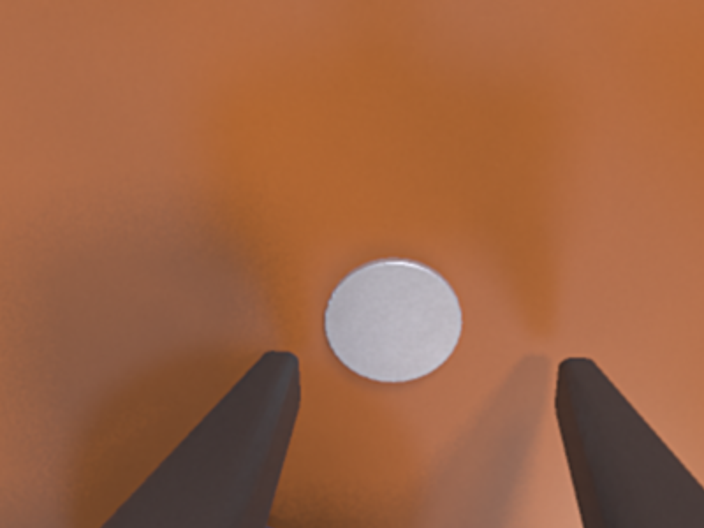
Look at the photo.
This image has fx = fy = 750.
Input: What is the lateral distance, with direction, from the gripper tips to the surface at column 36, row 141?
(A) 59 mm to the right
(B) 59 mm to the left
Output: (B) 59 mm to the left
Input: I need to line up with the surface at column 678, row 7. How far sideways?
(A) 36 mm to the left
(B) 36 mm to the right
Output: (B) 36 mm to the right
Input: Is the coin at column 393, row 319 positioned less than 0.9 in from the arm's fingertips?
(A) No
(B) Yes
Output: (B) Yes
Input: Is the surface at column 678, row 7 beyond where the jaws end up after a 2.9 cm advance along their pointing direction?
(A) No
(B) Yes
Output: (A) No
